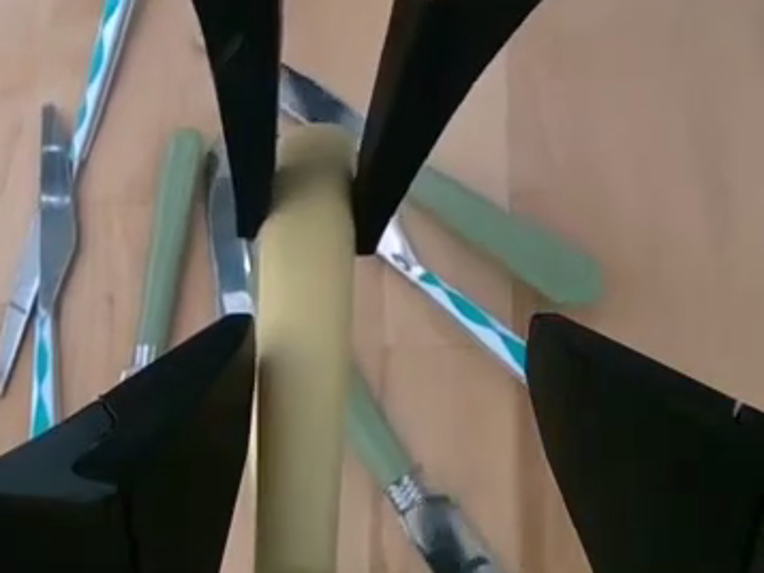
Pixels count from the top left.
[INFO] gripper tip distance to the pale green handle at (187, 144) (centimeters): 22.1
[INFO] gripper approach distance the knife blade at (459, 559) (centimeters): 7.2
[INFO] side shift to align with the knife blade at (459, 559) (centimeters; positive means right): 3.0
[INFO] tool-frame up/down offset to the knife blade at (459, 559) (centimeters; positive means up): -11.2
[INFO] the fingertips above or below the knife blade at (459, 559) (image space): above
